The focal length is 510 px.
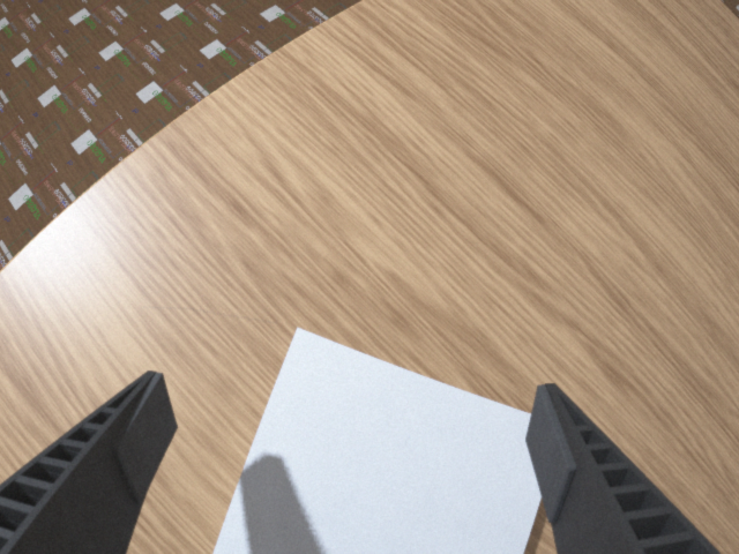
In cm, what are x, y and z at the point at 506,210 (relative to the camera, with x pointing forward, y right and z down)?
(19.4, 5.4, -2.6)

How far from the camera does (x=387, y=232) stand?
183mm

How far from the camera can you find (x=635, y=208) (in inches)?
8.15

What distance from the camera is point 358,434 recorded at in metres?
0.153

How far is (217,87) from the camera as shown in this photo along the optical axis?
1138 millimetres

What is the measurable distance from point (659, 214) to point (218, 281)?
19.4 cm

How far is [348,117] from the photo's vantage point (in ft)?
0.636

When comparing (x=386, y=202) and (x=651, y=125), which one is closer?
(x=386, y=202)

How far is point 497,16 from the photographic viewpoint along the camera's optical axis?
22.7 centimetres

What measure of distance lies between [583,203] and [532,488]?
0.391ft

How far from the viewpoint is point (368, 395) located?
0.516 ft

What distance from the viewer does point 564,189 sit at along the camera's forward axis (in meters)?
0.202

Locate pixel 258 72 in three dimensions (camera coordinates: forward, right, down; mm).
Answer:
(194, -46, -84)

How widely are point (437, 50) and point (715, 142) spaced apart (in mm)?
168

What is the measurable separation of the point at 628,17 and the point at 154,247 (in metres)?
0.286

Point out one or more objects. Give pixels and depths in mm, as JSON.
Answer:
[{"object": "tile", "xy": [380, 464], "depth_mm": 151}]
